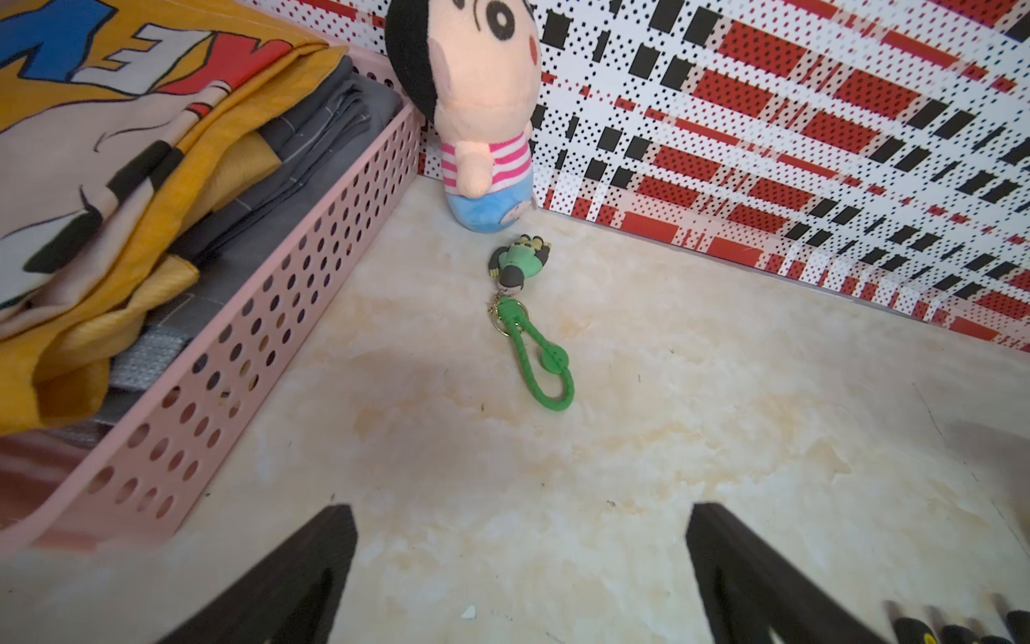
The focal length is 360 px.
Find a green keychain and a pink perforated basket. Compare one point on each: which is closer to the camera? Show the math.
Green keychain: pixel (516, 262), depth ≈ 29.9 cm
Pink perforated basket: pixel (130, 488), depth ≈ 13.4 cm
Depths: 13.4 < 29.9
Closer: pink perforated basket
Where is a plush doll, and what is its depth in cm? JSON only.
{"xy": [463, 48], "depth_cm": 21.4}
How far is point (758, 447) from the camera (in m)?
0.285
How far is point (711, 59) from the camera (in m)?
0.308
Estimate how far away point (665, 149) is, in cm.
37.4
